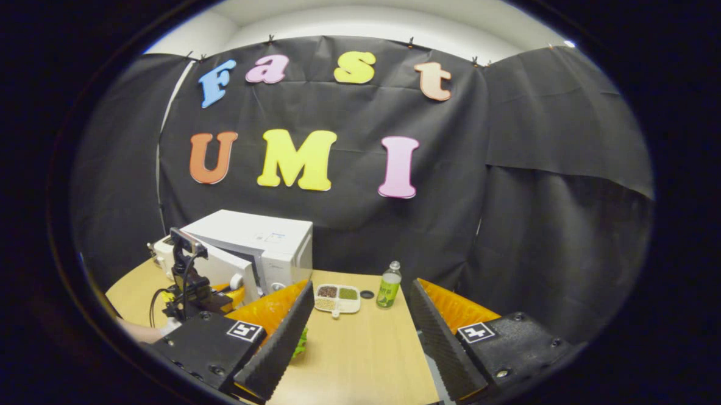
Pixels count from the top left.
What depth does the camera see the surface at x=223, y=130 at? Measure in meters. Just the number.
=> 0.746
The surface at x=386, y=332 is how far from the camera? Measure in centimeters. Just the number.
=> 45.3
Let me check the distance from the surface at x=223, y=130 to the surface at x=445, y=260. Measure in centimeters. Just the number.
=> 136.4
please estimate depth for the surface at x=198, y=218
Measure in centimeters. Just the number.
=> 82.2
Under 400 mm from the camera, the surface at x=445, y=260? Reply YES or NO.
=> NO
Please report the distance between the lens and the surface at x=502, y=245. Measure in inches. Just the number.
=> 26.1
